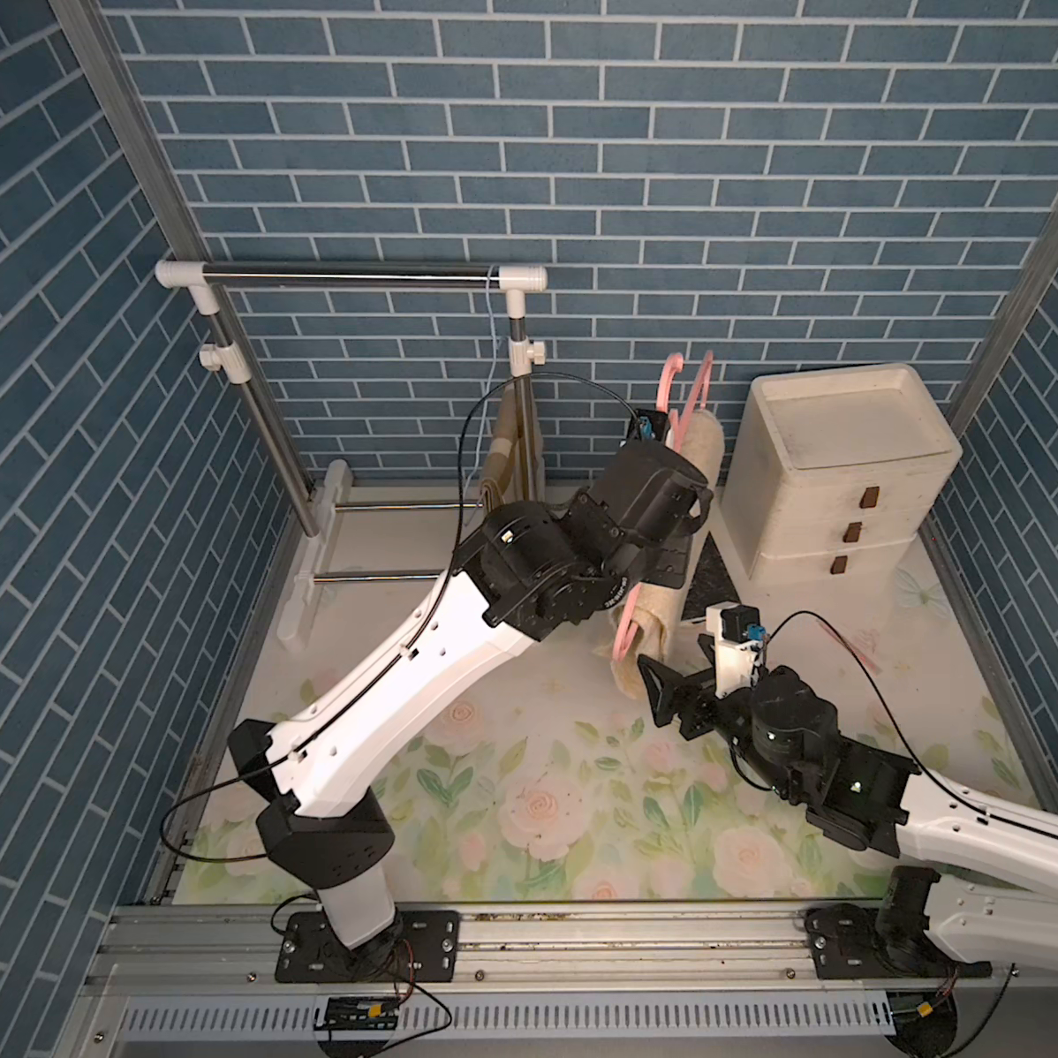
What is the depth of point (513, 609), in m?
0.398
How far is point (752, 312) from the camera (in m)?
0.997
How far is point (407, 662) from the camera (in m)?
0.411
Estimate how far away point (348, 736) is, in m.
0.409
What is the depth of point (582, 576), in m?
0.421
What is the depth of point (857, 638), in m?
1.028
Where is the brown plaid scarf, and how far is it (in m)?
(518, 446), 0.939 m
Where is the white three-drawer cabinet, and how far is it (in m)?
(833, 474), 0.909 m
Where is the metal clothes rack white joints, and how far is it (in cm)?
(320, 517), 112.9 cm
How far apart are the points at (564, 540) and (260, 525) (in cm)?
88.8
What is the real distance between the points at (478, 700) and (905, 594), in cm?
72.2
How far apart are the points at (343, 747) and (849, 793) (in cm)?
42.0
